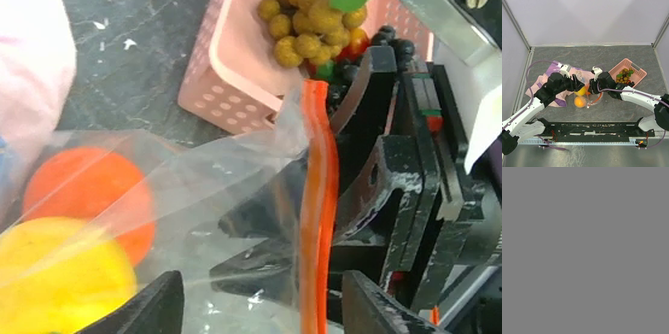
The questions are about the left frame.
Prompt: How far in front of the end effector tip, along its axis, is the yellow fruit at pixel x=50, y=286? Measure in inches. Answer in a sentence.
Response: Along the tool axis, the yellow fruit at pixel x=50, y=286 sits beyond the tool tip by 1.4 inches.

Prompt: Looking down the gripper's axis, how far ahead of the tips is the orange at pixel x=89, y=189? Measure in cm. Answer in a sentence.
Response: The forward distance from the fingertips along the tool axis to the orange at pixel x=89, y=189 is 10.8 centimeters.

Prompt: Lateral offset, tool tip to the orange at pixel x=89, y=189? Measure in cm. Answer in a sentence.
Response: The left/right gap between the gripper fingers and the orange at pixel x=89, y=189 measures 10.0 centimeters left.

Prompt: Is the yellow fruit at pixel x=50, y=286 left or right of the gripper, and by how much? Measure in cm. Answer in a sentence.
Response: I need to move sideways to line up with the yellow fruit at pixel x=50, y=286, and the move is 9.8 centimeters left.

